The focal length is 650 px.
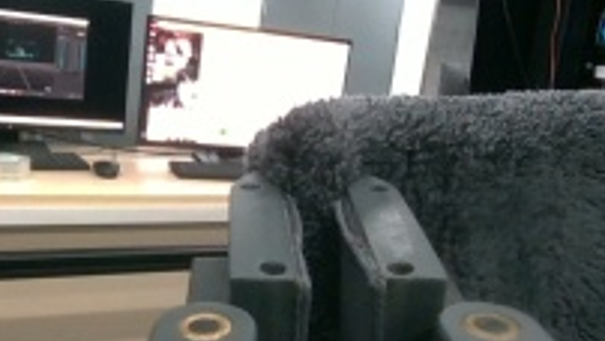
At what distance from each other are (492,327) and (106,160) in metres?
1.63

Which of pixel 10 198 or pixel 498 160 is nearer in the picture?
pixel 498 160

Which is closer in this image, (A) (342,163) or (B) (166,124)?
(A) (342,163)

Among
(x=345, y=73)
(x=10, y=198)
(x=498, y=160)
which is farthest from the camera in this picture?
(x=345, y=73)

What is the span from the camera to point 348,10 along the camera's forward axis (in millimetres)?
5187

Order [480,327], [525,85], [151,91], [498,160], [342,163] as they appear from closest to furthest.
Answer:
[480,327], [342,163], [498,160], [525,85], [151,91]

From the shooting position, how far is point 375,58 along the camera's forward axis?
5.41 meters

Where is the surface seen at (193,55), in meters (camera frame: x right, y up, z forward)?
(-0.311, 0.325, 1.823)

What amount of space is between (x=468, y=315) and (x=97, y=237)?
139.5 centimetres

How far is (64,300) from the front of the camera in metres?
1.41

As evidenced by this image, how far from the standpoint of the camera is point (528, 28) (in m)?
1.54

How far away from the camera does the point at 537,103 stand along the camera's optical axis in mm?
138

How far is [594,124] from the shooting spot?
5.83 inches

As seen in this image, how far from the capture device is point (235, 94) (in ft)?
6.22

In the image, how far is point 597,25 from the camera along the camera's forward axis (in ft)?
5.10

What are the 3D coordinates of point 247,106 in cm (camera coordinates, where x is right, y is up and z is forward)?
(-16.7, 18.9, 191.9)

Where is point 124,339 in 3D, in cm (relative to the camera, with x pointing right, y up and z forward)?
(-42.7, -40.5, 151.2)

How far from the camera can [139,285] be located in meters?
1.50

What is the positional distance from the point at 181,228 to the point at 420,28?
15.556ft

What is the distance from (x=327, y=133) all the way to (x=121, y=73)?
178.8 cm

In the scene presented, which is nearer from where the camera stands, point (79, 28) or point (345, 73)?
point (79, 28)

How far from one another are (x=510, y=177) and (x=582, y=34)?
5.146 feet

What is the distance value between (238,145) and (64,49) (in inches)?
22.16
